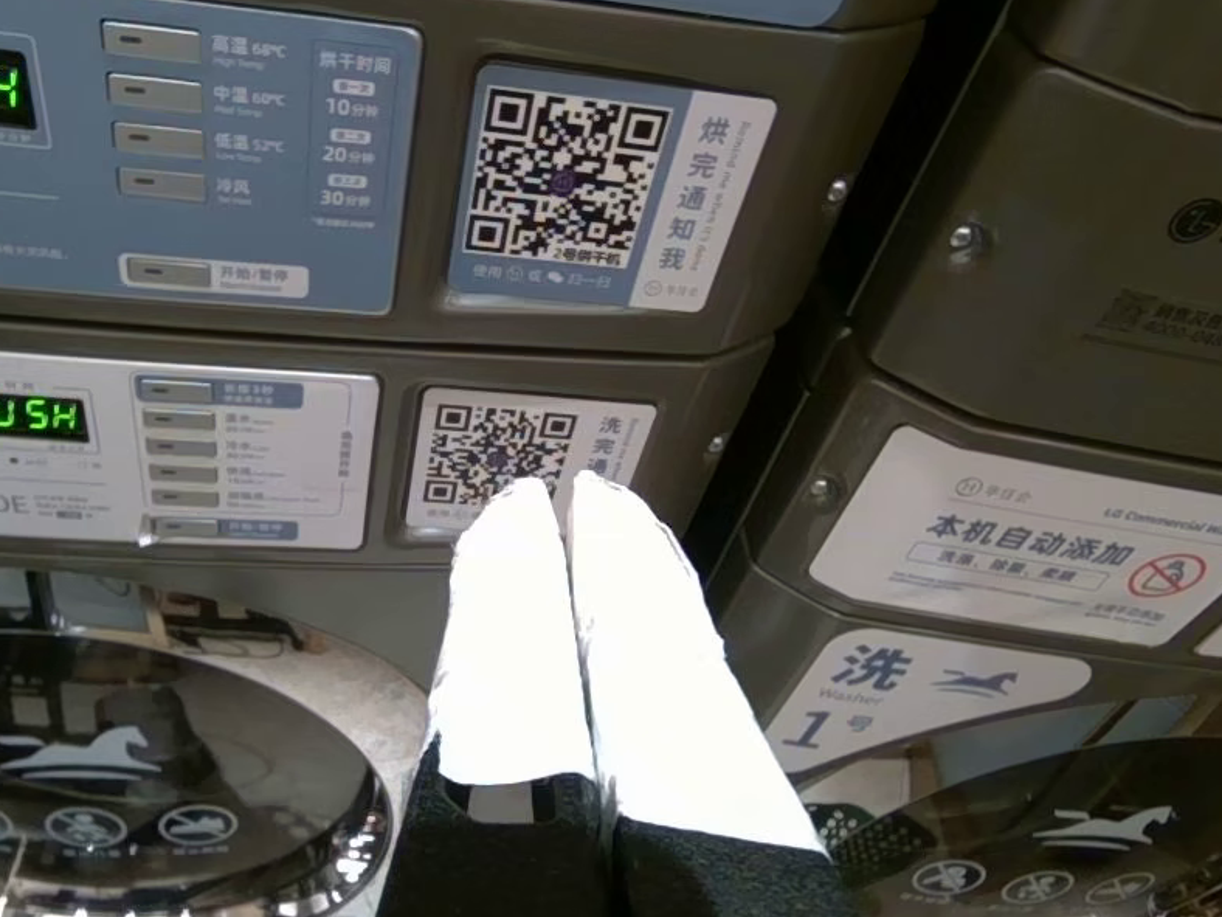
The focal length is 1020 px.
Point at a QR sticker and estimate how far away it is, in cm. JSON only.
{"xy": [568, 154], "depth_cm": 33.6}
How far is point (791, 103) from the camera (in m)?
0.33
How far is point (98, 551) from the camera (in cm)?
46.1
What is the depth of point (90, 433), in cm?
40.7
